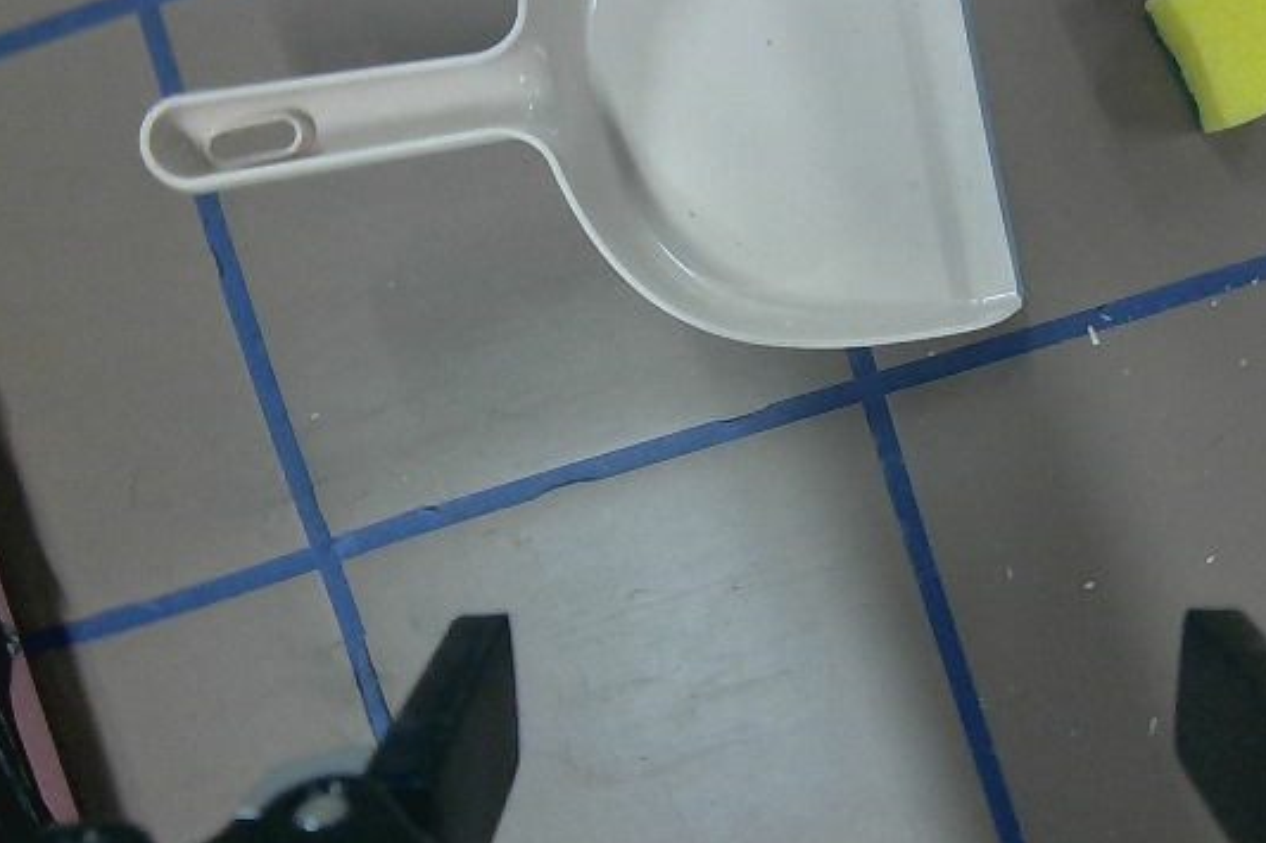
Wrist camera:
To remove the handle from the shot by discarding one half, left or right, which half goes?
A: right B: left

B

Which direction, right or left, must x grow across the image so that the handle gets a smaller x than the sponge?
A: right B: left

A

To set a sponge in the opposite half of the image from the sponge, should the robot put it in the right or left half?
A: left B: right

A

